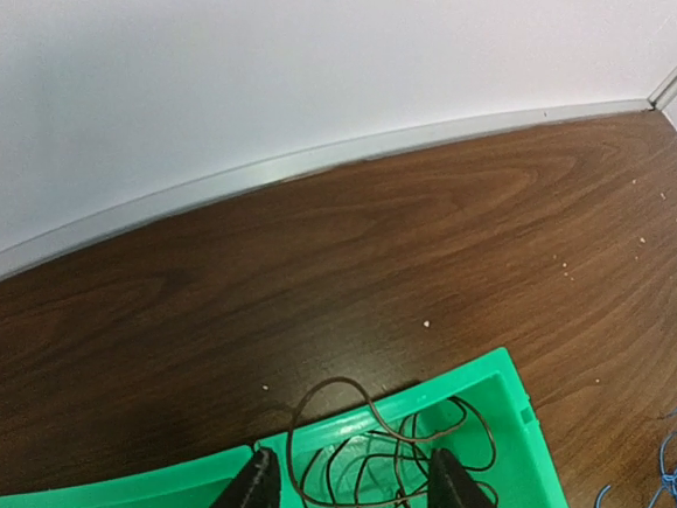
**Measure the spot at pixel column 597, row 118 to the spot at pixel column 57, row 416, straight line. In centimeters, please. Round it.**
62

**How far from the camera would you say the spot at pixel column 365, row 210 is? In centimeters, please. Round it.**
29

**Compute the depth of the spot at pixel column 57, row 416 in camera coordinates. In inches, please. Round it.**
7

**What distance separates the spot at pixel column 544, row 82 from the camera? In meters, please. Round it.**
0.37

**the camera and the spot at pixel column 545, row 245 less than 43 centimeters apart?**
Yes.

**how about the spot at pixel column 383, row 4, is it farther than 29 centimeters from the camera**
No.

